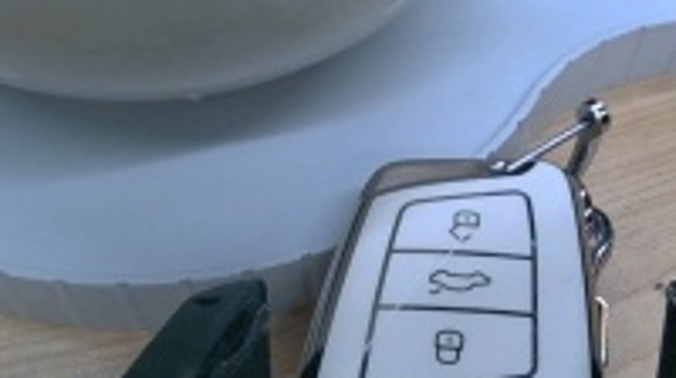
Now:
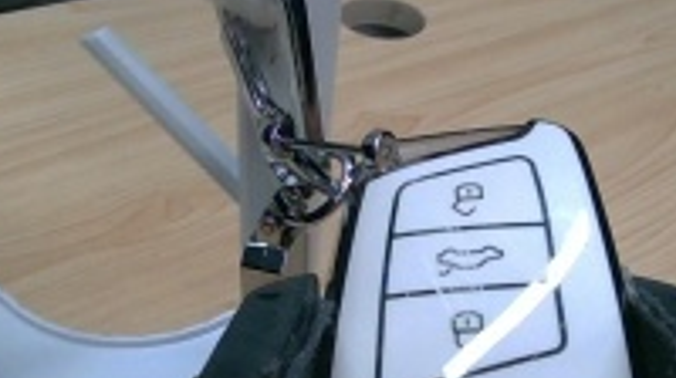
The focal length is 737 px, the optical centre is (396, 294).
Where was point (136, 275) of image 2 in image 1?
out of view
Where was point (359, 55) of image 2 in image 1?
out of view
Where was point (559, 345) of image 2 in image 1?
moved
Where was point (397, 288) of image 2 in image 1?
moved
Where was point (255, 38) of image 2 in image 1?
out of view
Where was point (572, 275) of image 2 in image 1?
moved
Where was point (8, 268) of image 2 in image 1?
out of view
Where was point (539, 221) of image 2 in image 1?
moved
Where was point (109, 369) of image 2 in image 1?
out of view
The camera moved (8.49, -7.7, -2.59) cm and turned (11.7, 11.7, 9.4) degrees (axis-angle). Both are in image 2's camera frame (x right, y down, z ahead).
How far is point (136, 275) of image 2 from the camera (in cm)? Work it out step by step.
Same point in image 1: out of view, so can't triangulate
Estimated depth ≈ 26.2 cm
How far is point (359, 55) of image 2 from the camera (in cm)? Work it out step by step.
Same point in image 1: out of view, so can't triangulate
Estimated depth ≈ 38.3 cm
